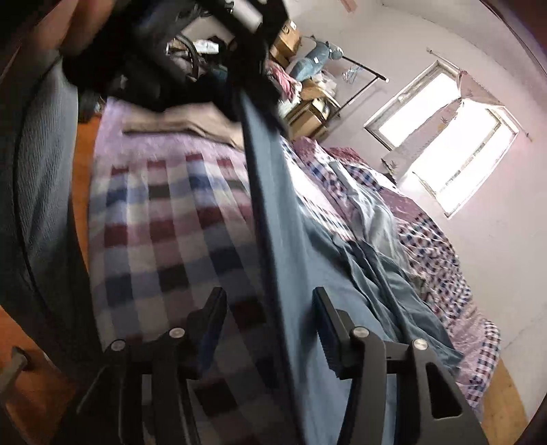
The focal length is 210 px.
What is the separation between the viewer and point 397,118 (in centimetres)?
126.2

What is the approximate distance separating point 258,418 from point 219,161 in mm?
280

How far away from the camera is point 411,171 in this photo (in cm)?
119.4

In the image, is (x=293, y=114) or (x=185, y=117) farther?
(x=293, y=114)

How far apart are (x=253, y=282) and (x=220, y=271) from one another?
0.095 feet

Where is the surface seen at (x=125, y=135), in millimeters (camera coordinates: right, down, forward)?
(-198, -139, 212)

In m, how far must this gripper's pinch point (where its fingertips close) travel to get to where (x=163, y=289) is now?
0.08

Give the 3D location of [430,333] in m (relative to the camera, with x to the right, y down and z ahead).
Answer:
(0.414, 0.246, 0.381)

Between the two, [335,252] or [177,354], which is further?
[335,252]

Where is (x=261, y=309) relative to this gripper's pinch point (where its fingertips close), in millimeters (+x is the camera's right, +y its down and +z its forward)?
(-8, 20, 30)

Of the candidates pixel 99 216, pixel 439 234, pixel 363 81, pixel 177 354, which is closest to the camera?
pixel 177 354

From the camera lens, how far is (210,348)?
78 mm

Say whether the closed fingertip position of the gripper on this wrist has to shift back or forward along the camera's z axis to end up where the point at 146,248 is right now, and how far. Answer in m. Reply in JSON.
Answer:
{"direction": "forward", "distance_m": 0.026}

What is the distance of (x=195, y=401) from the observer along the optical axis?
0.10 m

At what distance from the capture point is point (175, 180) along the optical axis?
20.6cm

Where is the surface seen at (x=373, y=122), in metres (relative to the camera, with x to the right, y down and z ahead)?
(0.841, -0.938, 1.370)

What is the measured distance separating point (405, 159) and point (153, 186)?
1.42m

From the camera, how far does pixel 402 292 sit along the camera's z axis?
454 millimetres

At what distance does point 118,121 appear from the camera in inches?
8.37

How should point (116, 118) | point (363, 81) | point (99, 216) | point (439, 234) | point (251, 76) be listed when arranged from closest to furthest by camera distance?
point (251, 76)
point (99, 216)
point (116, 118)
point (439, 234)
point (363, 81)

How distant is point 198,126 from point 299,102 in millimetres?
1307

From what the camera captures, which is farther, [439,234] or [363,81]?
[363,81]

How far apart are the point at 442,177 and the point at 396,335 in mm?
1437

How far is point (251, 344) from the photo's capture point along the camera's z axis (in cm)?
13.9

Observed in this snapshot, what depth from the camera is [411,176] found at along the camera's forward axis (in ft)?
3.92

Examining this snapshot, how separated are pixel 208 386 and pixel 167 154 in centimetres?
24.4

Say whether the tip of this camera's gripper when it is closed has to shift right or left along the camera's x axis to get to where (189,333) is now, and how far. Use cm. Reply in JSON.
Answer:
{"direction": "left", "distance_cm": 3.4}
